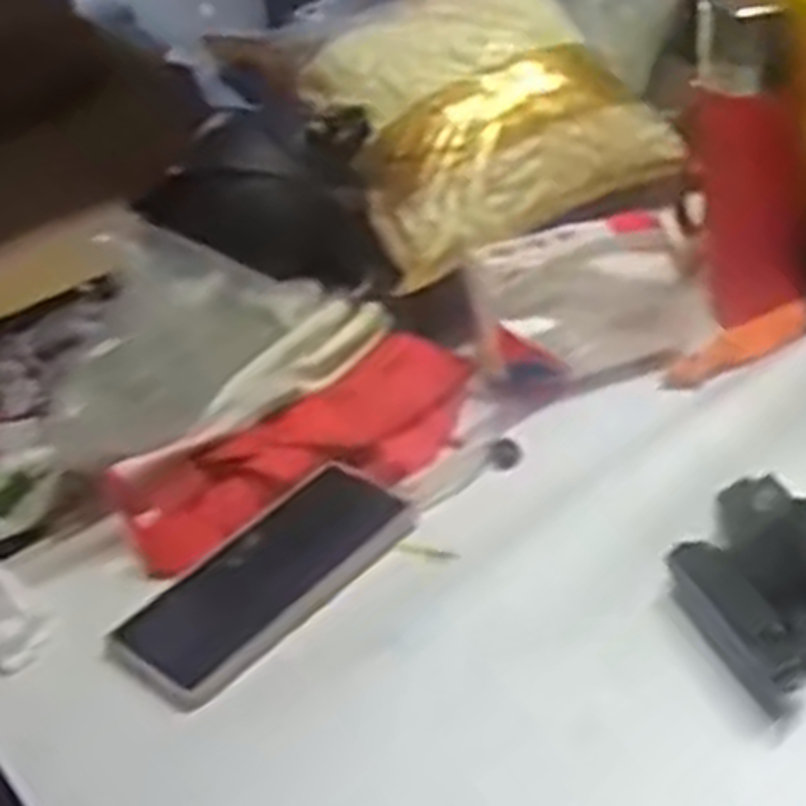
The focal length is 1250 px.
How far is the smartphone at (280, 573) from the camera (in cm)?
69.0
